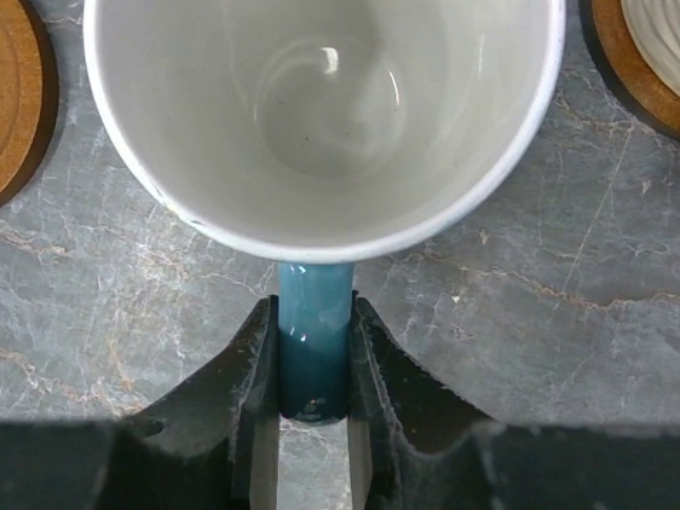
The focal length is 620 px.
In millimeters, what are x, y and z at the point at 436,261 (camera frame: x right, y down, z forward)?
(35, 2, 224)

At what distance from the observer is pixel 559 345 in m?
0.222

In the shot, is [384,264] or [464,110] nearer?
[464,110]

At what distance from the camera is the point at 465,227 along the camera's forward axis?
0.728 ft

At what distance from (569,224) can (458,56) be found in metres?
0.102

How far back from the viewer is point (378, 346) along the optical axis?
108mm

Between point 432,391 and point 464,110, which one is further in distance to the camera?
point 464,110

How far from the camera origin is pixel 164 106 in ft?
0.389

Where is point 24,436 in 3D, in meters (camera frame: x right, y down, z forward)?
(-0.017, 0.010, 0.033)

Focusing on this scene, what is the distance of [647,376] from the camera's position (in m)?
0.220

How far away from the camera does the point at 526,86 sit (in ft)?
0.344

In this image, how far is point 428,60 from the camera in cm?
15.5

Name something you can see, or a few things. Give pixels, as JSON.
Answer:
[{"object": "light blue cup", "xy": [320, 69]}]

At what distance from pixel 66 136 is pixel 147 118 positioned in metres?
0.142

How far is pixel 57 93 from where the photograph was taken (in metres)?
0.230

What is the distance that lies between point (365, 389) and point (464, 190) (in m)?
0.039

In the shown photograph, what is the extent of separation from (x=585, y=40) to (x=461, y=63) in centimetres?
9.8

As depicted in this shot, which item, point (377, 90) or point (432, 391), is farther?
point (377, 90)
